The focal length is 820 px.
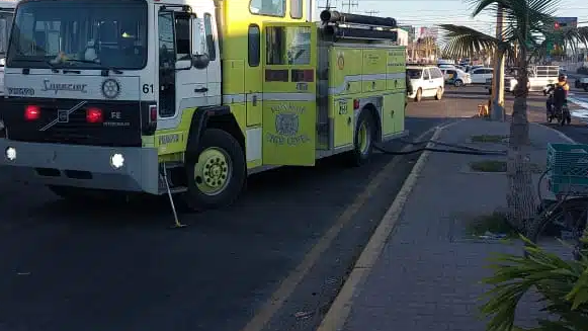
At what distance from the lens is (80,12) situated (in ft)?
30.8

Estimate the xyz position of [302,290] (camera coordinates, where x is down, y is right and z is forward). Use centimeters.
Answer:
(107, 7, 723)

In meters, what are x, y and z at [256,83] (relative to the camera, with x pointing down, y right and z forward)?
(-1.12, -0.51, 11.22)

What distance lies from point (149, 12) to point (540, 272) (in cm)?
644

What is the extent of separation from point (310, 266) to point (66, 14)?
417 cm

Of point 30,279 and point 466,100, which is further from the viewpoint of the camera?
point 466,100

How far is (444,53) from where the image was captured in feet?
30.4

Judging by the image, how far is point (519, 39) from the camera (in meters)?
8.70

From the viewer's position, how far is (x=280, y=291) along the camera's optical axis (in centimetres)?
717

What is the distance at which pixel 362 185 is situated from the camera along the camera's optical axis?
41.8 ft

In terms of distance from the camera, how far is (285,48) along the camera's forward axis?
11.3 metres

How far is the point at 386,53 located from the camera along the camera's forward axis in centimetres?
1461

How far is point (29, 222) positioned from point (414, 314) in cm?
529

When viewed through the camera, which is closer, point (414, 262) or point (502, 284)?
point (502, 284)

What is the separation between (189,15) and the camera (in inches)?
378

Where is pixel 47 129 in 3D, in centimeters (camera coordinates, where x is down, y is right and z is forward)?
(-42, -282, 935)

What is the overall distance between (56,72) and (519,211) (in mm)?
5314

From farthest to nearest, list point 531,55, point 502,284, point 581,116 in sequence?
1. point 581,116
2. point 531,55
3. point 502,284

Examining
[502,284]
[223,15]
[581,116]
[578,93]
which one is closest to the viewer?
[502,284]

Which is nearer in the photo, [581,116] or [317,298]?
[317,298]

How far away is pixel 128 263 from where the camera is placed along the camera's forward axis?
7.89m

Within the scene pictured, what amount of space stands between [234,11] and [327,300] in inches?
195

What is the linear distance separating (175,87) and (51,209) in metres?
2.46
